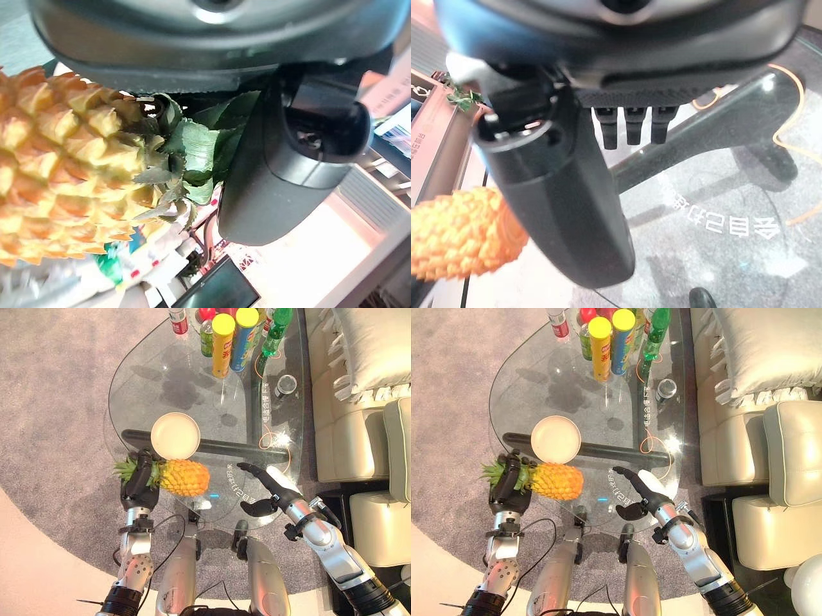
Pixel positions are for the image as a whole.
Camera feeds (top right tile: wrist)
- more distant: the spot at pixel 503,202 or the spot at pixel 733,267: the spot at pixel 733,267
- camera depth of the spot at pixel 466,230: 0.12 metres
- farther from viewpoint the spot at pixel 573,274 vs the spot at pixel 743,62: the spot at pixel 573,274
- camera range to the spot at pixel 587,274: 0.07 metres
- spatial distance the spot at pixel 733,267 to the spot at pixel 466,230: 0.61 metres
